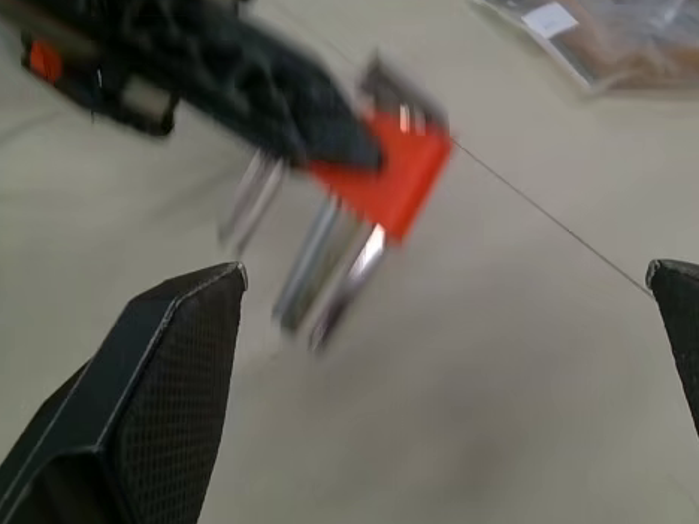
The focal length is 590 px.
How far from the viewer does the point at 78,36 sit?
0.488 feet

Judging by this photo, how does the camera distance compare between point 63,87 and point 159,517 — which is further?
point 63,87

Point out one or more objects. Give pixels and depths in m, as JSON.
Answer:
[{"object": "block", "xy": [401, 172], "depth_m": 0.146}]

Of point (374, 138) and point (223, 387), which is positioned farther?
point (374, 138)

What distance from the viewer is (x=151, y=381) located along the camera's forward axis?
66mm

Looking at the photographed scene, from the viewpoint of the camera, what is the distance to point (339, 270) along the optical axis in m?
0.154

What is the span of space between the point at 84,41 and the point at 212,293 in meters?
0.099

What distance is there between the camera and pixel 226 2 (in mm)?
157

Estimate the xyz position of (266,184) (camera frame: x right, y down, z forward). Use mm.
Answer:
(-22, -21, 160)

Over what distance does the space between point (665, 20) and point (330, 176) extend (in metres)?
0.441

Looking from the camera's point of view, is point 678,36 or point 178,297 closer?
point 178,297

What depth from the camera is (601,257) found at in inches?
11.78

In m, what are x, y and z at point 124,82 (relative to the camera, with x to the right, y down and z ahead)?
(-0.059, -0.047, 0.156)

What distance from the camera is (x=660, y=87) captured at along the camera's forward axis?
0.431 m

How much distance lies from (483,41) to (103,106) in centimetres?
36.2

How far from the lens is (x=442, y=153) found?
0.487 feet

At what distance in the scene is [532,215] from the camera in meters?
0.316

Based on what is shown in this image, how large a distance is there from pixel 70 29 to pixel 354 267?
9.3cm
